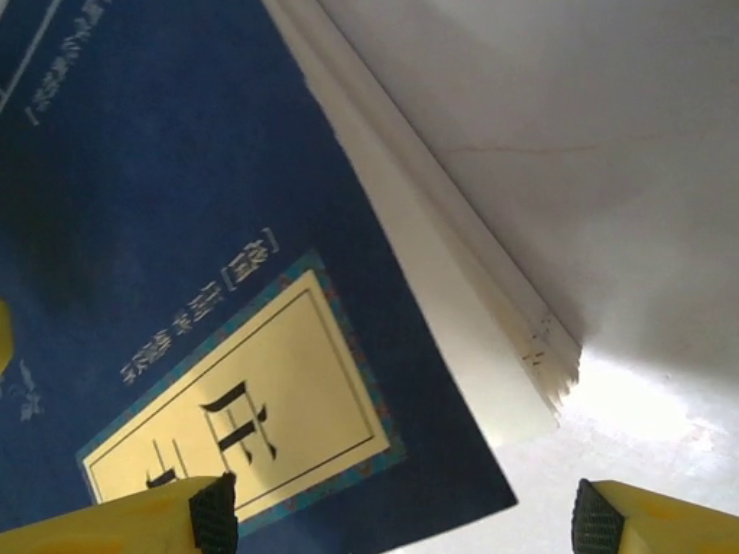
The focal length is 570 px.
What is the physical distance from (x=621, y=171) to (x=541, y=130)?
0.02 metres

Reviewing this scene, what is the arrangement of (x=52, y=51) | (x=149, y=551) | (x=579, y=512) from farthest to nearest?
(x=52, y=51) > (x=579, y=512) > (x=149, y=551)

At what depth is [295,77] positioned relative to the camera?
0.10 metres

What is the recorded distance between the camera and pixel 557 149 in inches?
3.95

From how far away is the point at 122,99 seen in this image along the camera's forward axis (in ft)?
0.38

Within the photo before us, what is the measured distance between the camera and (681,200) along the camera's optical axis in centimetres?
9.5

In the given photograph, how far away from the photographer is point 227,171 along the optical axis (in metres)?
0.10

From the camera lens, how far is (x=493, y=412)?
4.53 inches

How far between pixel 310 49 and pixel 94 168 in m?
0.06

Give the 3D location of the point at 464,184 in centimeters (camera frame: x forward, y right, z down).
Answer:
(10.9, 1.8, -1.8)

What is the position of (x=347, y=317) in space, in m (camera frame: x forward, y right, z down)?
(0.096, -0.004, 0.007)

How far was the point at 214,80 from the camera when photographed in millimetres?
104

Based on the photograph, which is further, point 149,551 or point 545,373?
point 545,373

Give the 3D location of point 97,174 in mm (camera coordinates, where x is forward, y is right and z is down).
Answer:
(123, -57, -21)

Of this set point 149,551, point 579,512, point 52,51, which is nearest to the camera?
point 149,551

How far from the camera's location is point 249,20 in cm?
9.9

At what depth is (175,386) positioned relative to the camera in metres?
0.12

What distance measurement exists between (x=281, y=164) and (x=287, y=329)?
0.095 ft

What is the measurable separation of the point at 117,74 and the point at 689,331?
0.395ft

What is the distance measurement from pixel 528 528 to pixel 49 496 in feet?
0.41

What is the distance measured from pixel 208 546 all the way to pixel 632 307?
0.08m

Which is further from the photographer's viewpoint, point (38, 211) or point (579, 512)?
point (38, 211)

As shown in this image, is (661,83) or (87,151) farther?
(87,151)
